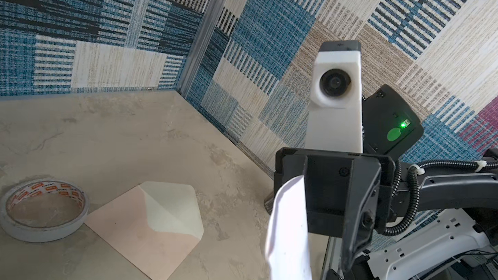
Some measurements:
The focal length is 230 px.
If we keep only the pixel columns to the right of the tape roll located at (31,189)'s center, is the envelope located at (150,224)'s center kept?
yes
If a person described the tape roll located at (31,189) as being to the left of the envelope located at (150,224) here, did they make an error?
no
